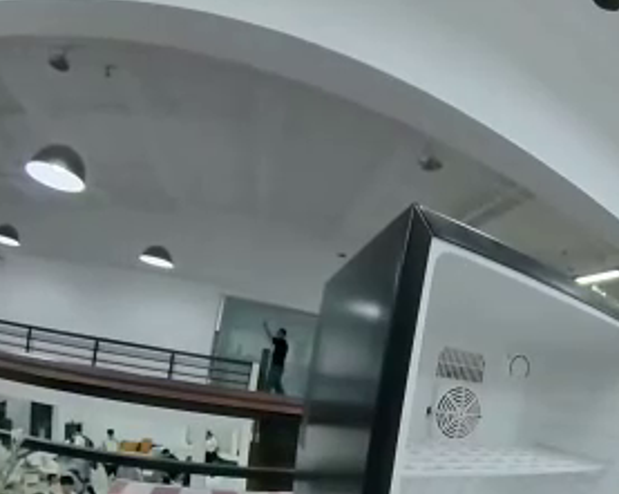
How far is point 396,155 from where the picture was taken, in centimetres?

Point 396,155 sits about 306.0 cm away.

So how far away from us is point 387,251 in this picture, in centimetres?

Roughly 29.0 cm from the viewpoint.

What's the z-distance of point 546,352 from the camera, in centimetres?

Its depth is about 44.2 cm.

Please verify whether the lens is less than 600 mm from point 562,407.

yes

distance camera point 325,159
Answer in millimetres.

Maybe 3414 mm.

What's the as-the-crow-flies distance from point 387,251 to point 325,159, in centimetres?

About 322.9 cm, straight-line.

